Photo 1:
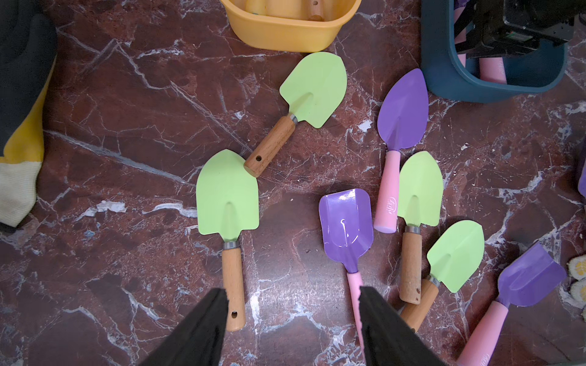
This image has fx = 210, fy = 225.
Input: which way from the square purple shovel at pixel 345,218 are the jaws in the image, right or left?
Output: Left
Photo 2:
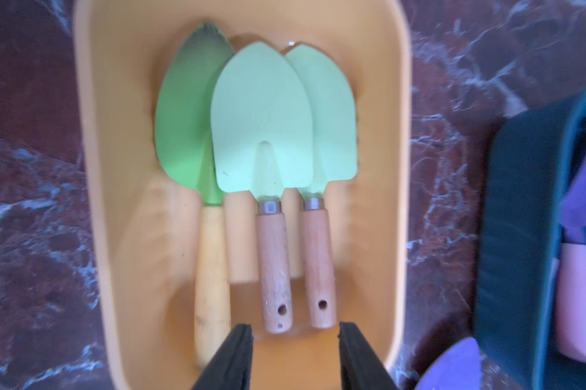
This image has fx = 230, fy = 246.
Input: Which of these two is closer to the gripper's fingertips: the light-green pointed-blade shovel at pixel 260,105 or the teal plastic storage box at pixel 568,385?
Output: The light-green pointed-blade shovel
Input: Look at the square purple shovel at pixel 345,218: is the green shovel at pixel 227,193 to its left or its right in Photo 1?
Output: Left
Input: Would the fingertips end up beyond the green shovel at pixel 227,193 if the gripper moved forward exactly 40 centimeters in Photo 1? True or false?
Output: True
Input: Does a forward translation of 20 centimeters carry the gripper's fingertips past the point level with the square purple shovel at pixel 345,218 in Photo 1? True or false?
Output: True
